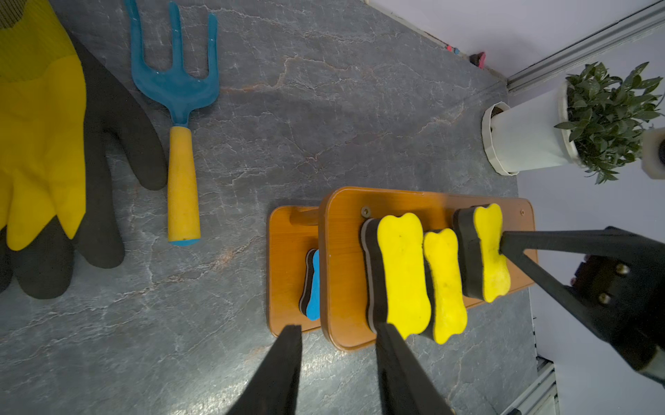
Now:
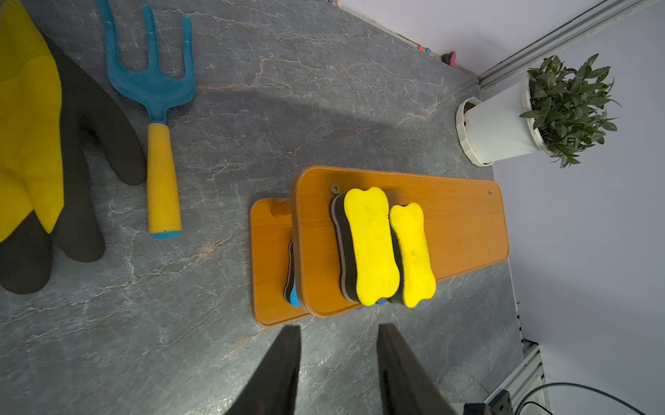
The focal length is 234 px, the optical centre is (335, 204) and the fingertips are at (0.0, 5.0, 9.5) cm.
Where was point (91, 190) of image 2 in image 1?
[112, 194]
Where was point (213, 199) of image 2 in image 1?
[232, 204]
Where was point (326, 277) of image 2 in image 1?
[352, 308]
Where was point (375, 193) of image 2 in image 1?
[409, 220]
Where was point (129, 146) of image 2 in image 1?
[150, 149]
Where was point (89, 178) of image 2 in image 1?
[110, 182]
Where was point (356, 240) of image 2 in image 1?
[388, 272]
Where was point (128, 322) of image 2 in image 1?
[145, 329]
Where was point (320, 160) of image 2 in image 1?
[341, 166]
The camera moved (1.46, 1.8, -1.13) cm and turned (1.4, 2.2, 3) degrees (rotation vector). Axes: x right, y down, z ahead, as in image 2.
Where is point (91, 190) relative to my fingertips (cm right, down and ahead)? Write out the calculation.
Match in image 1: (112, 194)
Lens distortion: small
Without the rotation = (112, 194) rotated by (-1.4, -2.2, -3) degrees = (94, 212)
Shift in y = 212 - 190 = 22 px
Pixels from centre = 212 - 204 = 8 px
Depth = (focal length * move down - pixels from centre * move ahead) / shift = (234 * 1.8 - 8 * (-1.13)) / 22 = (421.2 - (-9.04)) / 22 = 430.24 / 22 = 19.6 cm
Right of the camera = (x - centre x) * depth / focal length = (91 - 335) * 19.6 / 234 = -20.4 cm
Down from the camera = (y - centre y) * depth / focal length = (190 - 204) * 19.6 / 234 = -1.2 cm
Offset = (right, down, depth) - fingertips = (-20.4, -1.2, 19.6) - (0.0, 5.0, 9.5) = (-20.4, -6.2, 10.1) cm
Between the fingers? no
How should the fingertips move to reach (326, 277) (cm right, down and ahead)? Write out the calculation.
Match in image 1: (352, 308)
Lens distortion: small
Without the rotation = (352, 308) rotated by (-1.4, -2.2, -3) degrees = (349, 314)
Shift in y = 314 - 277 = 37 px
Pixels from centre = 314 - 204 = 110 px
Depth = (focal length * move down - pixels from centre * move ahead) / shift = (234 * 1.8 - 110 * (-1.13)) / 37 = (421.2 - (-124.3)) / 37 = 545.5 / 37 = 14.7 cm
Right of the camera ~ -0.5 cm
Down from the camera ~ 4.3 cm
Offset = (right, down, depth) - fingertips = (-0.5, 4.3, 14.7) - (0.0, 5.0, 9.5) = (-0.5, -0.7, 5.2) cm
Between the fingers? no
